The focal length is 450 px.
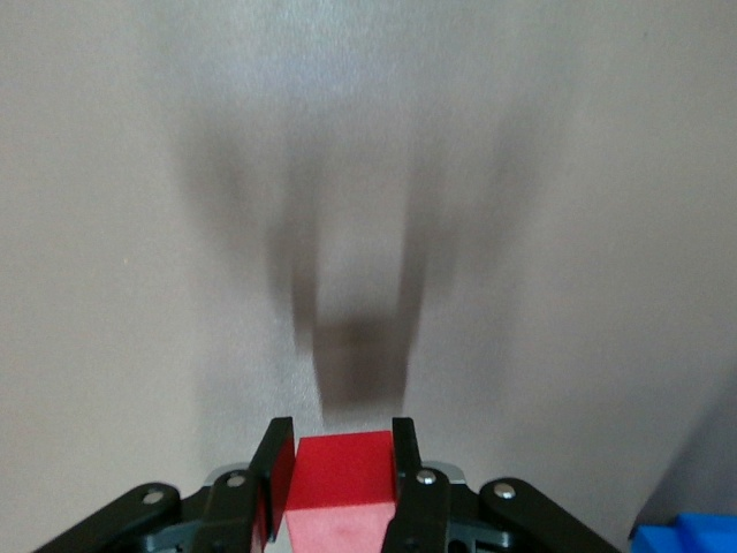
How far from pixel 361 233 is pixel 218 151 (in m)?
0.06

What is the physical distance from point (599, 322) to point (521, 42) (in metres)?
0.12

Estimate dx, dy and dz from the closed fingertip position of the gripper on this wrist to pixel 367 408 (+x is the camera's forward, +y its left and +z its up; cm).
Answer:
(3.4, -0.9, 0.2)

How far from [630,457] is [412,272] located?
14.6 cm

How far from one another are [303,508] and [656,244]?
0.17 metres

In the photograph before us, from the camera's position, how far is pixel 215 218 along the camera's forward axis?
0.548 ft

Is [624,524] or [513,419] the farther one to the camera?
[624,524]

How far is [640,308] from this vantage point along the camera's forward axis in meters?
0.19

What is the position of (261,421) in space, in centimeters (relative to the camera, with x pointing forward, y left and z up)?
(19.7, 4.8, -6.3)

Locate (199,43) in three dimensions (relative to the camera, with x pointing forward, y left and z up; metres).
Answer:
(0.148, 0.057, 0.079)

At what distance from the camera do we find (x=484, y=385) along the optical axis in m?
0.20

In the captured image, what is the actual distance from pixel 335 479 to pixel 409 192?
4.08 inches

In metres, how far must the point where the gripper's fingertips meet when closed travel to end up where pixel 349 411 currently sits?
0.03

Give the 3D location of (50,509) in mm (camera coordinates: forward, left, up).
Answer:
(208, 151, -109)

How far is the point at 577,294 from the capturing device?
0.604ft

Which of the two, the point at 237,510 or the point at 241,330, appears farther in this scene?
the point at 241,330

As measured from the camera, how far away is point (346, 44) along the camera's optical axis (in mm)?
150

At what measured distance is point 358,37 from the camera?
0.490 feet

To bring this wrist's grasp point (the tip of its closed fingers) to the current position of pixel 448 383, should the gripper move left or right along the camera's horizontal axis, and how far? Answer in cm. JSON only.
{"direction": "right", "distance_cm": 4.5}

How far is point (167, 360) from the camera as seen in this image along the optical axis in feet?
0.61

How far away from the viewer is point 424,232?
0.17 metres

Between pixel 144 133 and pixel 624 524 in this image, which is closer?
pixel 144 133

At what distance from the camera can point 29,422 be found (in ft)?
0.63

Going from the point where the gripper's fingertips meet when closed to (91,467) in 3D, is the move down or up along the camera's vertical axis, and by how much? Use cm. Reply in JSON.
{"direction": "down", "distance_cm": 2.6}

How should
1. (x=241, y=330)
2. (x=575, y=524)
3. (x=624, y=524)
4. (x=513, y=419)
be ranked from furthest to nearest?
1. (x=624, y=524)
2. (x=513, y=419)
3. (x=241, y=330)
4. (x=575, y=524)

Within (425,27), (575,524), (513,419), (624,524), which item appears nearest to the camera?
(575,524)

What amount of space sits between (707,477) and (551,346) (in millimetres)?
118
